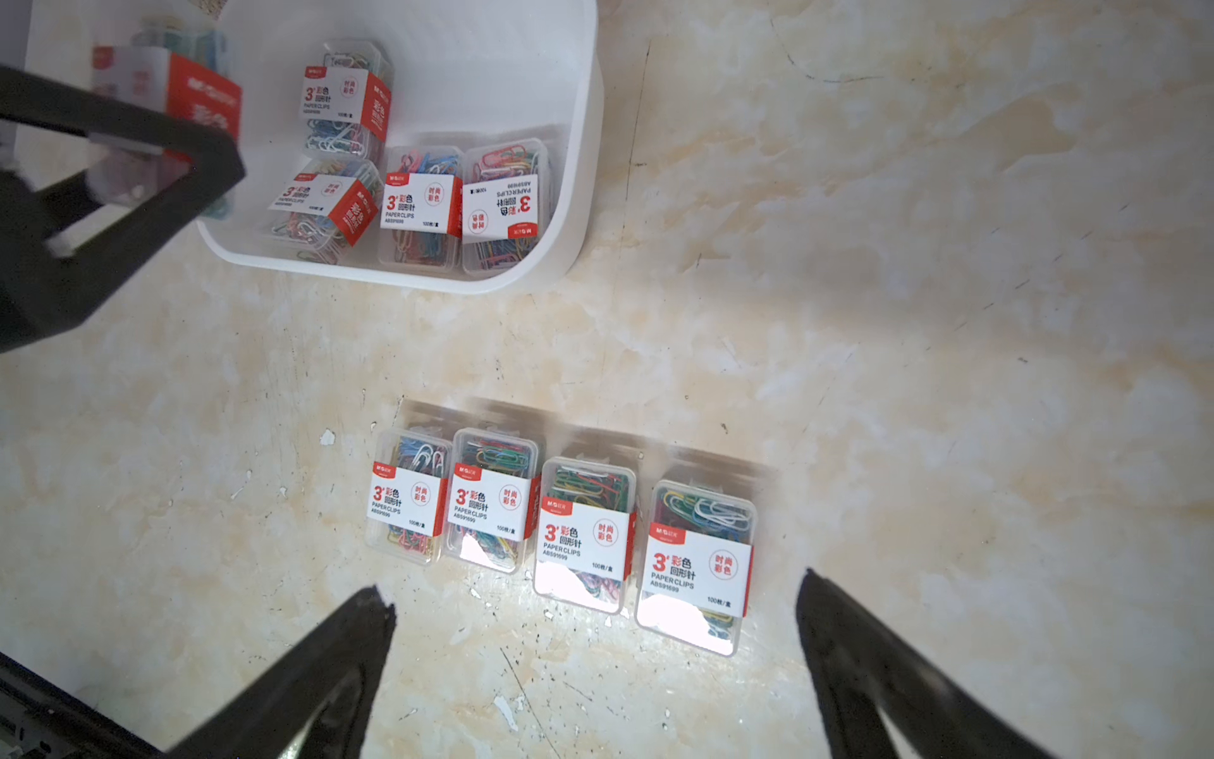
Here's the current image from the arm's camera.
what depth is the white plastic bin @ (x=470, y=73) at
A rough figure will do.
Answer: 28 cm
